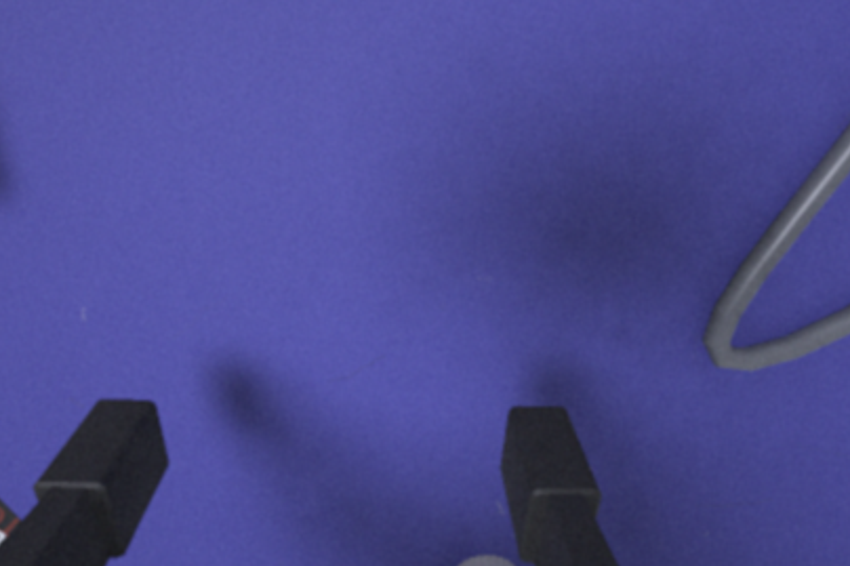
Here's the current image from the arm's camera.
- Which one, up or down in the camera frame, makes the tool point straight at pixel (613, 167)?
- Go up.
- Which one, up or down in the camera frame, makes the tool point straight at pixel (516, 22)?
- Go up.
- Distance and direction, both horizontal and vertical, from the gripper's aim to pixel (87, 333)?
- 5.9 cm to the left and 0.3 cm up, roughly.
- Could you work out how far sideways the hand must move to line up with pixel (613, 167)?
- From here, 5.6 cm to the right.
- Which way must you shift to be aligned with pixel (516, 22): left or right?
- It's right for pixel (516, 22).
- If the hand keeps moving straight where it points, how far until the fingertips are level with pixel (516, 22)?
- Pixel (516, 22) is 3.7 cm ahead.
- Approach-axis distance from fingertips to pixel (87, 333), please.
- Still 3.0 cm.
